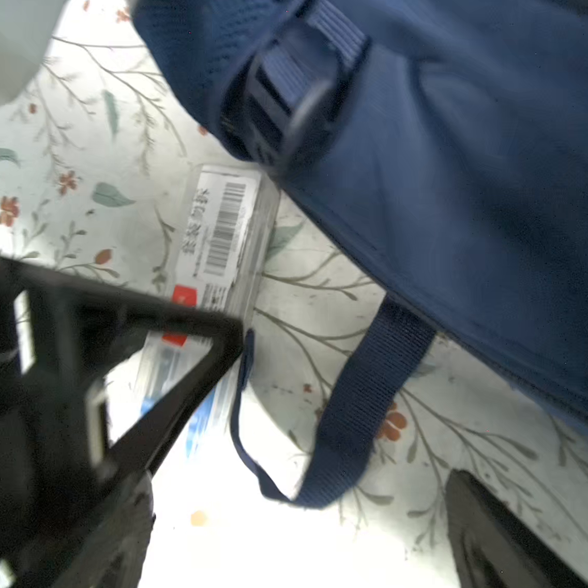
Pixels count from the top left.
The bag at x=452, y=160 lies ahead of the gripper tips, along the gripper axis, by 0.033 meters.
Getting the fingertips onto the barcode label at x=224, y=231 requires moving 0.032 meters left, 0.041 meters up and 0.085 meters forward.
The sideways and vertical offset from the gripper's axis to the bag at x=452, y=160 is 0.040 meters right and 0.075 meters up.
